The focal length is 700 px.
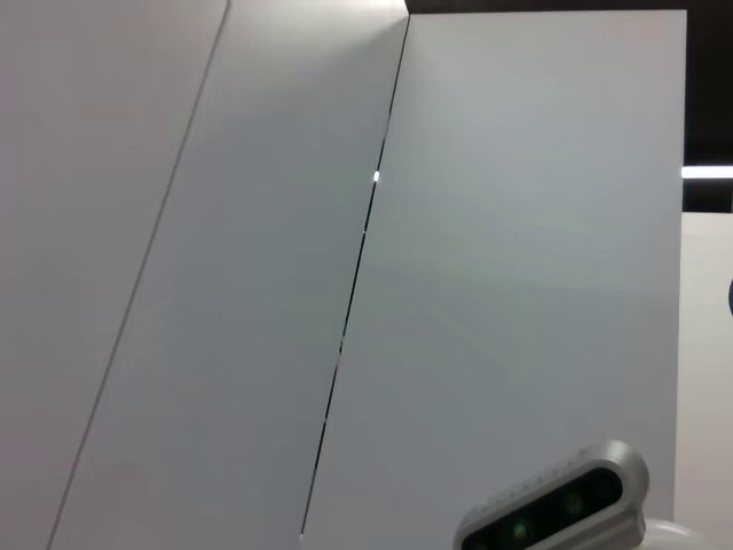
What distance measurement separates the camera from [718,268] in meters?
2.057

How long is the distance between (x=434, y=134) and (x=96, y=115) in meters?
0.598

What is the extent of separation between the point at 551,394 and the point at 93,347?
1.718 feet

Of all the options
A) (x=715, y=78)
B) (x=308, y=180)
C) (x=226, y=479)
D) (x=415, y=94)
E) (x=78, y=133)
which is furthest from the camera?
(x=715, y=78)

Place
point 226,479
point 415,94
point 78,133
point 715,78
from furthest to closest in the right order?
point 715,78
point 415,94
point 226,479
point 78,133

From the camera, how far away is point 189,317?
57.7 centimetres

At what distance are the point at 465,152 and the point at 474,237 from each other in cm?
13.2

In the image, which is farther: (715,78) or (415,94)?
(715,78)

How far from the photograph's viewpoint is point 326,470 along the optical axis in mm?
837

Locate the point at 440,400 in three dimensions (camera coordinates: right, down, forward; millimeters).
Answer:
(97, 146, 832)

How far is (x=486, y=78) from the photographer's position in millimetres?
1004

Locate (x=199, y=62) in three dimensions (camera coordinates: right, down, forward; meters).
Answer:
(-0.129, -0.176, 0.571)

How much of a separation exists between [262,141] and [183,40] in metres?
0.145

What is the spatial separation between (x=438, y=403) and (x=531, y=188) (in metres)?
0.308

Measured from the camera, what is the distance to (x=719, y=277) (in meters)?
2.044

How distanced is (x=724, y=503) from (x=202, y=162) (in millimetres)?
2071

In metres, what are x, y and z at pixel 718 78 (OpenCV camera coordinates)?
(1.373, -0.763, 2.689)

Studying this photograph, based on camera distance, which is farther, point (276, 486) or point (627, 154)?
point (627, 154)

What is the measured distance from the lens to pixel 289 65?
718 mm

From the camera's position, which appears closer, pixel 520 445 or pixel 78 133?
pixel 78 133

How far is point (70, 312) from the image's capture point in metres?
0.453

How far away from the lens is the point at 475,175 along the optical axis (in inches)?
37.00

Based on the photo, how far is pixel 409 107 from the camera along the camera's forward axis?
3.336 ft
